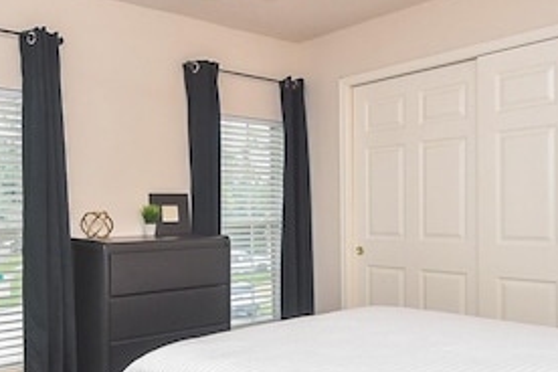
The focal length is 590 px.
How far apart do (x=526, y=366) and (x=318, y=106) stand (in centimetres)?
286

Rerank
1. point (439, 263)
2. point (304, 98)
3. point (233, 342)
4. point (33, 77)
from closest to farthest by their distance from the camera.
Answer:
point (233, 342) < point (33, 77) < point (439, 263) < point (304, 98)

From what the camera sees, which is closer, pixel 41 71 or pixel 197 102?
pixel 41 71

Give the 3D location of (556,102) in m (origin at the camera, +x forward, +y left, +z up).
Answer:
(3.31, -1.44, 0.43)

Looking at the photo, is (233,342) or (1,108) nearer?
(233,342)

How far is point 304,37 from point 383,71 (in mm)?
712

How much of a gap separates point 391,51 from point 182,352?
2.72 metres

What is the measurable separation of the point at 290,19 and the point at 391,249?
1.68 metres

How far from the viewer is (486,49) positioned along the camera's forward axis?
3557mm

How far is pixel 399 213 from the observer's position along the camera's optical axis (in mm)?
4010

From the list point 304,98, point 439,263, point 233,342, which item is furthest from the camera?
point 304,98

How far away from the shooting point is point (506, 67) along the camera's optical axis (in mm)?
3492

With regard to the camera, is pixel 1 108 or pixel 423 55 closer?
pixel 1 108

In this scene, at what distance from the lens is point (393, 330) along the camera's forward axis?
240 cm

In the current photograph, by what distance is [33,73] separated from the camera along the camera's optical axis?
3.03 meters

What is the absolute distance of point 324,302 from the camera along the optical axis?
4.37 m

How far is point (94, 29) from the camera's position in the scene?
342 centimetres

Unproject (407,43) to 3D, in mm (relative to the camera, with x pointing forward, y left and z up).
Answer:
(3930, -797, 904)

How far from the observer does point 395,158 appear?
404cm

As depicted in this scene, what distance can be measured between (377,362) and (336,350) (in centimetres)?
19

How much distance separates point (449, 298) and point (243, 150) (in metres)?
1.68

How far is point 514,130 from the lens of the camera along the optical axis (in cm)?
348

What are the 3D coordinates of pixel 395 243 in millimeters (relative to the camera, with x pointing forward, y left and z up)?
(4019, -753, -391)
